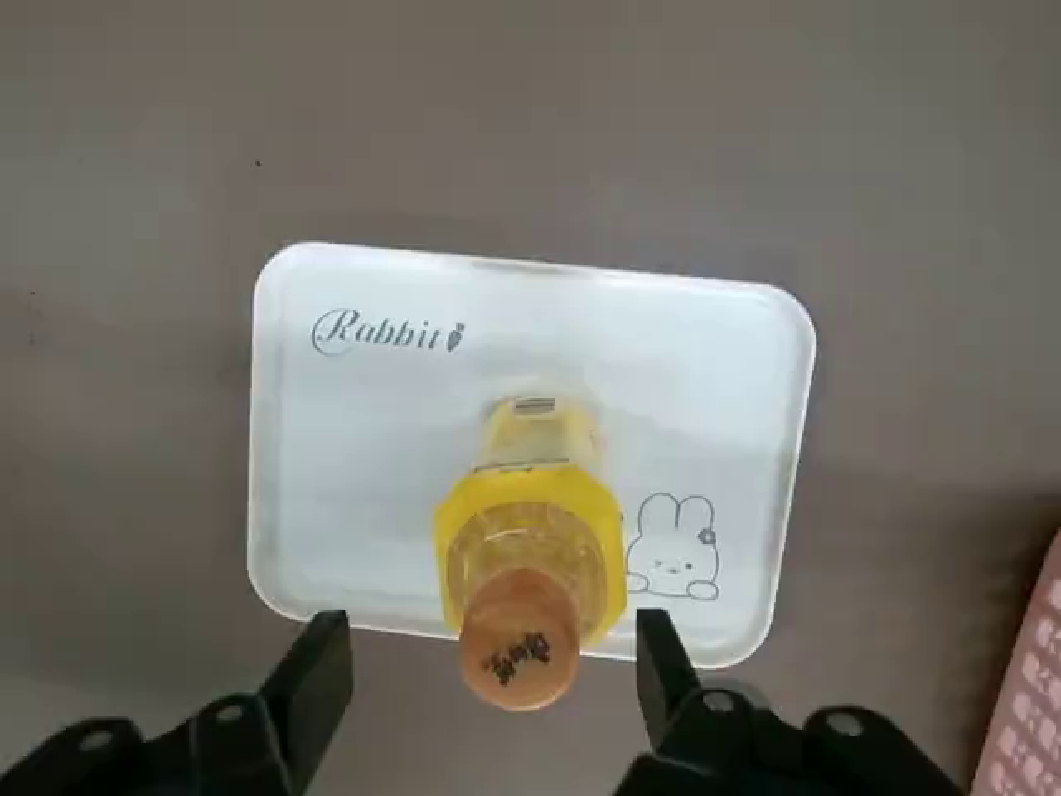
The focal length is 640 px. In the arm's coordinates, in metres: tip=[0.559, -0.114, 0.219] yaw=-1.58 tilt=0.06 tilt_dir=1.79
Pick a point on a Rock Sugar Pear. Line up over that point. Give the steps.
Rock Sugar Pear: at (529, 556)
Where the gripper would land: (497, 625)
Gap right in the picture ~ 0.007 m
Gap up in the picture ~ 0.011 m
Picture right, in the arm's axes = (cos(yaw), sin(yaw)) = (cos(-1.58), sin(-1.58)) = (-0.009, -1.000)
Picture up, in the arm's axes = (-sin(yaw), cos(yaw)) = (1.000, -0.009)
Move = gap right * picture right + gap up * picture up = 0.007 * (-0.009, -1.000) + 0.011 * (1.000, -0.009) = (0.011, -0.007) m
Goal = tip + move = (0.559, -0.114) + (0.011, -0.007) = (0.570, -0.121) m
Length of the move = sqrt(0.011**2 + (-0.007)**2) = 0.013 m
Lined up before the move (within 0.02 m)? 0.013 < 0.02, so yes
